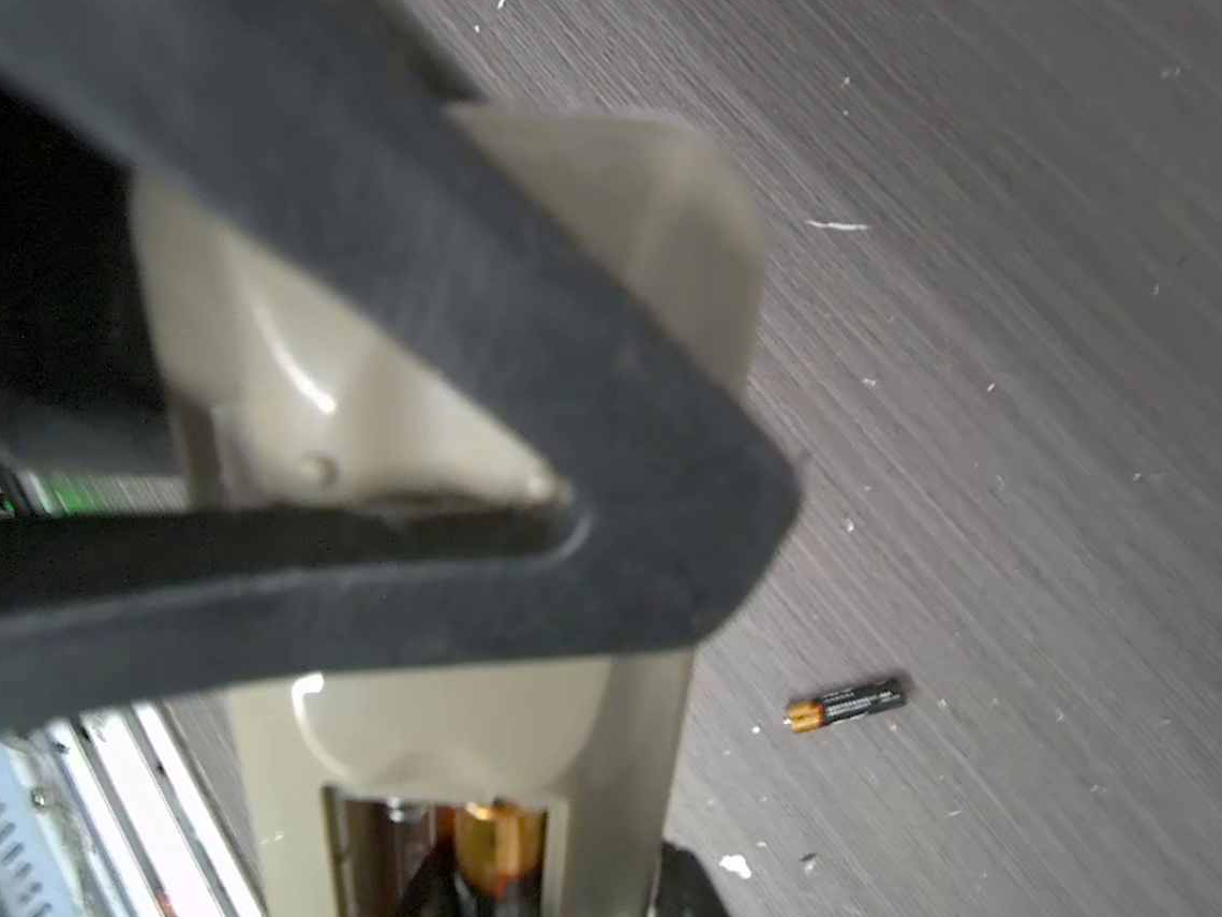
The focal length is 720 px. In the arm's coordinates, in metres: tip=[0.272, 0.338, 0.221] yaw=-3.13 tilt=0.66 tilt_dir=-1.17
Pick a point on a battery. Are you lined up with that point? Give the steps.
Battery: at (870, 696)
Spot straight below the gripper: (553, 885)
Gap right in the image ≈ 0.064 m
Gap up in the image ≈ -0.005 m (measured in the arm's xy plane; from this camera angle, the point appears above the landing spot)
Image right, in the arm's axes = (cos(yaw), sin(yaw)) = (cos(-3.13), sin(-3.13)) = (-1.000, -0.012)
Image up, in the arm's axes = (-sin(yaw), cos(yaw)) = (0.012, -1.000)
Move = gap right * image right + gap up * image up = 0.064 * (-1.000, -0.012) + (-0.005) * (0.012, -1.000) = (-0.064, 0.004) m
Target = tip + move = (0.272, 0.338) + (-0.064, 0.004) = (0.208, 0.342) m
Distance to move = sqrt((-0.064)^2 + 0.004^2) = 0.064 m
Lined up (within 0.02 m)? 0.064 >= 0.02, so no
